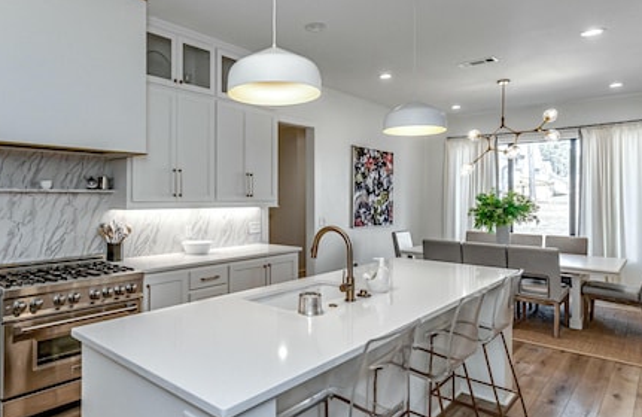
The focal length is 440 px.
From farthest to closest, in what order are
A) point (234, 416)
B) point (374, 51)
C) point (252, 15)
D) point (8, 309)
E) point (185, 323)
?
point (374, 51) → point (252, 15) → point (8, 309) → point (185, 323) → point (234, 416)

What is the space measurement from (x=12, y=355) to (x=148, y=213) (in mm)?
1580

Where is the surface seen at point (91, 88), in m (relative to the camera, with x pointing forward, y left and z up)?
(2.78, 1.55, 0.81)

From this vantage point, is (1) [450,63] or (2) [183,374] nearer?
(2) [183,374]

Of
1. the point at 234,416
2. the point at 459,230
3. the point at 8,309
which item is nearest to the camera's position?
the point at 234,416

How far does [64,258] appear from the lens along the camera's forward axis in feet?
10.2

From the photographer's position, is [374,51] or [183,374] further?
[374,51]

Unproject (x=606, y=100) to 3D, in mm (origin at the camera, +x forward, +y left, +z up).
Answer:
(6697, -3969, 1523)

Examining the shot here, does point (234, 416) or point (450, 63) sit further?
point (450, 63)

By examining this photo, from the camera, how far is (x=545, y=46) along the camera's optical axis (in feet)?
14.5

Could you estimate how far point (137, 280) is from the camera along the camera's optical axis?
116 inches

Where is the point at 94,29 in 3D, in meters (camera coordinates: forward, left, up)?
(2.78, 1.53, 1.21)

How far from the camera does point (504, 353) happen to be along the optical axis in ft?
10.5

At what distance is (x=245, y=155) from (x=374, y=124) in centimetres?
304

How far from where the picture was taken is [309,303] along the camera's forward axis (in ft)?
6.67

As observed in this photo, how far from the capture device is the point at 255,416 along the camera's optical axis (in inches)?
48.8

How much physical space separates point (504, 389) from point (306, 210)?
3111mm

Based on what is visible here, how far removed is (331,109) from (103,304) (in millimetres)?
3888

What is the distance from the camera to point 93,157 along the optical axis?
129 inches

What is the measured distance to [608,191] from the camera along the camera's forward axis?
6.63 meters

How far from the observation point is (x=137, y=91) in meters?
3.08

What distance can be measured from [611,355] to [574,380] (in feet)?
2.86

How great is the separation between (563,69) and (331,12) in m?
3.09
